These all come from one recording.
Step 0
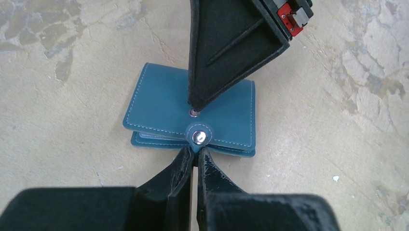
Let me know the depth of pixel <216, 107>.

approx. 17.5 centimeters

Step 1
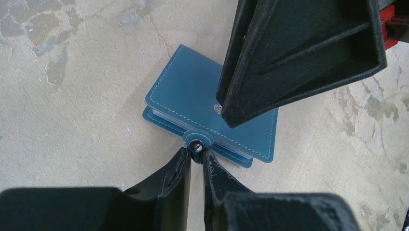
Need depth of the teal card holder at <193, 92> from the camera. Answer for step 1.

approx. 15.8 centimeters

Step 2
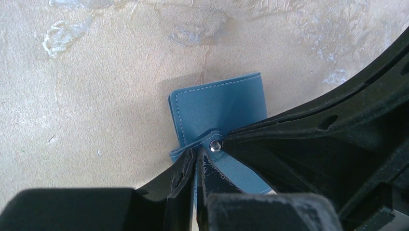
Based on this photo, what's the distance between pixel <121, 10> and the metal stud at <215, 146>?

approx. 11.1 centimeters

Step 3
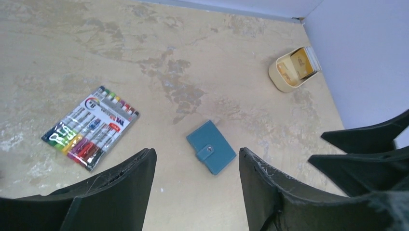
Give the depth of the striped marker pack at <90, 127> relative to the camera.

approx. 38.0 centimeters

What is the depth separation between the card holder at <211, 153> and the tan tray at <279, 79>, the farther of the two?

approx. 14.9 centimeters

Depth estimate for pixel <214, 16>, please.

approx. 61.7 centimeters

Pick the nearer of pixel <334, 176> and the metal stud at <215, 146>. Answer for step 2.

pixel <334, 176>

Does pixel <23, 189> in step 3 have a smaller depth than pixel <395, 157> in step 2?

no

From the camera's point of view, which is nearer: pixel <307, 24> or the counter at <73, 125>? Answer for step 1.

pixel <307, 24>

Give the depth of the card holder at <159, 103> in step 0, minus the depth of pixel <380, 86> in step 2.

9.2 centimeters

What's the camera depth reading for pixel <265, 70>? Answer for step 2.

approx. 17.7 centimeters

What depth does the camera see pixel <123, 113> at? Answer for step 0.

approx. 18.6 centimeters

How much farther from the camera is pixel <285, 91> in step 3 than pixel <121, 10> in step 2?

48.9 centimeters

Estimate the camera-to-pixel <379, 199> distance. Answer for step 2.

approx. 7.8 centimeters

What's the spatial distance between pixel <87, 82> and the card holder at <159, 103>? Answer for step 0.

approx. 7.9 centimeters

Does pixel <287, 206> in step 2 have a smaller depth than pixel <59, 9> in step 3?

yes

